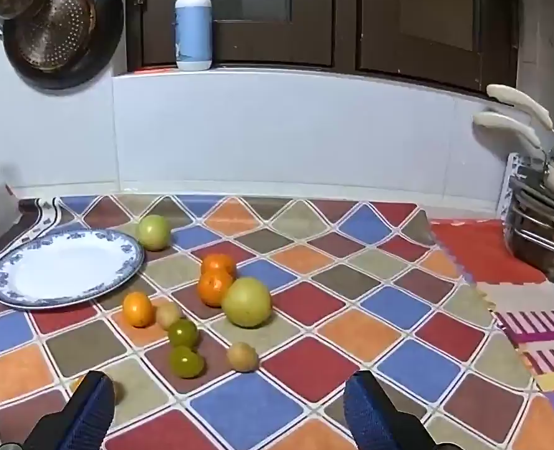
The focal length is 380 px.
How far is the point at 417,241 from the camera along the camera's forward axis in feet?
1.97

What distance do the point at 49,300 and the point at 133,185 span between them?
12.08 inches

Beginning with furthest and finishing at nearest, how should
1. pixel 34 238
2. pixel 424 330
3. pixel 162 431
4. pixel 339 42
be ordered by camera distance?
pixel 339 42, pixel 34 238, pixel 424 330, pixel 162 431

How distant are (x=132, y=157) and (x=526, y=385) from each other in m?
0.65

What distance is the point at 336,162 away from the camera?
0.64 m

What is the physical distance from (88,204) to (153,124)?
0.585 feet

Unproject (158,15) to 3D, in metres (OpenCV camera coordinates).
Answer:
(-0.195, -0.379, 0.586)

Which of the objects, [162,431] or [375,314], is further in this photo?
[375,314]

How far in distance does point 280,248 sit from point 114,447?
1.211ft

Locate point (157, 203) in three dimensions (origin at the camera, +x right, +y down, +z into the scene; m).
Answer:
(-0.196, -0.038, 0.615)

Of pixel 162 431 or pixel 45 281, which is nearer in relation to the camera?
pixel 162 431

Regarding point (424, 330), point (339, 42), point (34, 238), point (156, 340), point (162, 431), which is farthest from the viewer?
point (339, 42)

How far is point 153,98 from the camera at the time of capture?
0.58 m

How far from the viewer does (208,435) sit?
0.25 m

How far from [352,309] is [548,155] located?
46.8 centimetres

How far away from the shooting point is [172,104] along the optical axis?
0.59 metres

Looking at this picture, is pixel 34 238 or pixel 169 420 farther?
pixel 34 238

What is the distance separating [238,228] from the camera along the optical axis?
0.61 m

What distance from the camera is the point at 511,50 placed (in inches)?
24.69

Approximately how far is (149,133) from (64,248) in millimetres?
234

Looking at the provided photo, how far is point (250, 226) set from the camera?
24.28 inches

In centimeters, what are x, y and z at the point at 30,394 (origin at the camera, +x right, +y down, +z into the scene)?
(-21.0, 14.2, 25.5)

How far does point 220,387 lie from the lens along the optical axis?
29.9 centimetres
